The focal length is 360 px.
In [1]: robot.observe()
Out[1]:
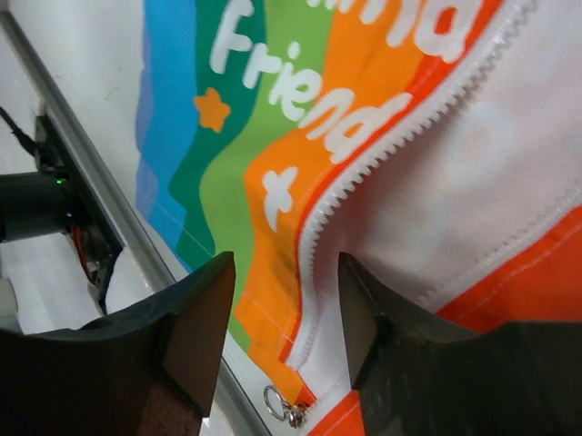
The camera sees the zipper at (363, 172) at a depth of 0.12 metres.
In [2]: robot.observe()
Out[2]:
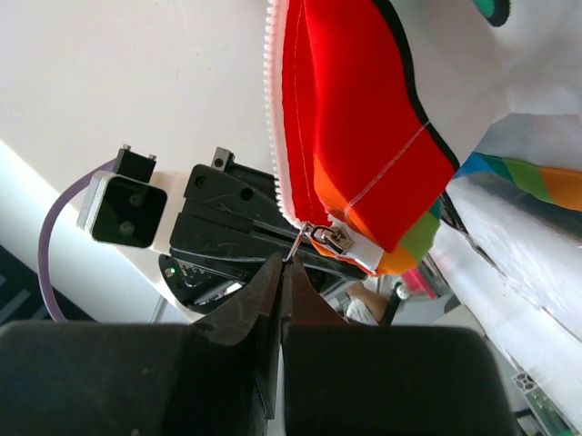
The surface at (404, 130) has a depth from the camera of 0.12 metres.
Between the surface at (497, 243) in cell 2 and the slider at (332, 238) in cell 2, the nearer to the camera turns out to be the slider at (332, 238) in cell 2.
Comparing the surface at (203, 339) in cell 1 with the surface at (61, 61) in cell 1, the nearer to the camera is the surface at (203, 339) in cell 1.
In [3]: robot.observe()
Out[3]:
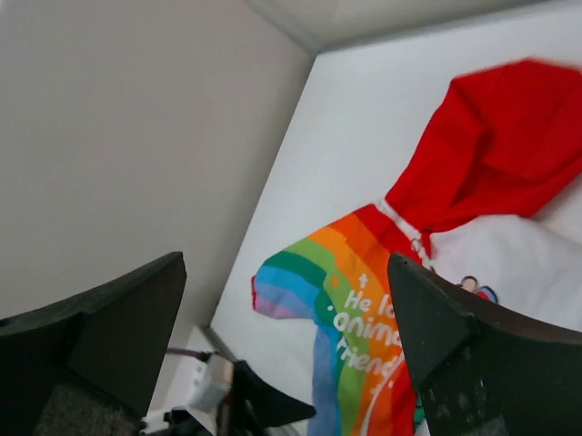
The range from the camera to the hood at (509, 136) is 0.41 metres.
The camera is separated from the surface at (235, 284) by 0.82 metres.
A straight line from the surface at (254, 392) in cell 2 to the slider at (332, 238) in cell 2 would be 0.08 metres long.
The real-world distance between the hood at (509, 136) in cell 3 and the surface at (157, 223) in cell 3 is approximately 0.66 metres.
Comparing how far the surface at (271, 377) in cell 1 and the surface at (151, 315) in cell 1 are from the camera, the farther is the surface at (271, 377) in cell 1.
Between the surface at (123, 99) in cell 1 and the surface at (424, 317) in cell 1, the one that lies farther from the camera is the surface at (123, 99) in cell 1.
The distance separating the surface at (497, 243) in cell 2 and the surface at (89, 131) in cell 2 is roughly 0.67 metres.
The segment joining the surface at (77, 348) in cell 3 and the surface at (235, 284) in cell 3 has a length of 0.76 metres.
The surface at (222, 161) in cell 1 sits 0.17 metres from the camera.
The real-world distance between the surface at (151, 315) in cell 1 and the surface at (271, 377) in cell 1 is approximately 0.14 metres.
